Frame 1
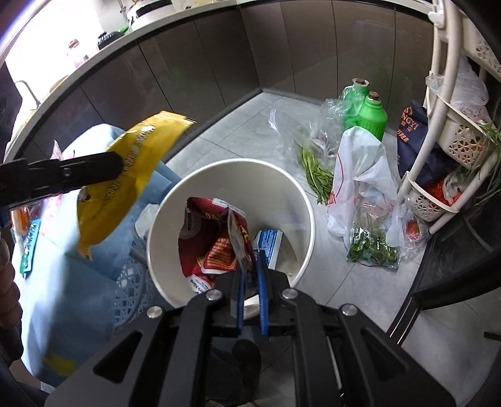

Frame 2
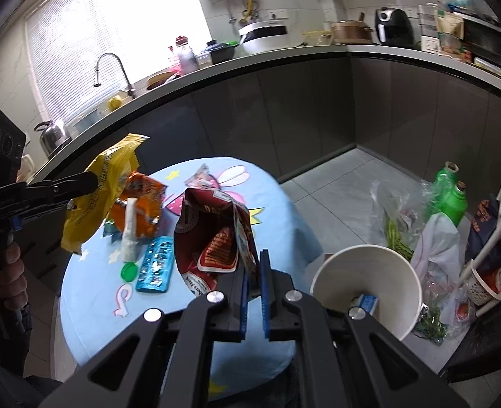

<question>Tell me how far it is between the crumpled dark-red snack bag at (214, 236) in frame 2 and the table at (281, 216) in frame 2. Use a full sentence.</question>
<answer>Between the crumpled dark-red snack bag at (214, 236) in frame 2 and the table at (281, 216) in frame 2, the distance is 19.0 cm.</answer>
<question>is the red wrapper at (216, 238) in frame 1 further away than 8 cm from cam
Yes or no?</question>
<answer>yes</answer>
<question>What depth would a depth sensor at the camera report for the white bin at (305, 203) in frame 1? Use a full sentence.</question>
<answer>The white bin at (305, 203) in frame 1 has a depth from the camera of 19.0 cm.</answer>
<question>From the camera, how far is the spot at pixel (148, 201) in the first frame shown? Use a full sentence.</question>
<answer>The spot at pixel (148, 201) in the first frame shown appears at a camera distance of 23.8 cm.</answer>
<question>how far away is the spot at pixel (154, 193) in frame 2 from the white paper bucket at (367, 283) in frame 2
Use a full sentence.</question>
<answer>Measured in 3D, the distance from the white paper bucket at (367, 283) in frame 2 to the spot at pixel (154, 193) in frame 2 is 47.6 cm.</answer>
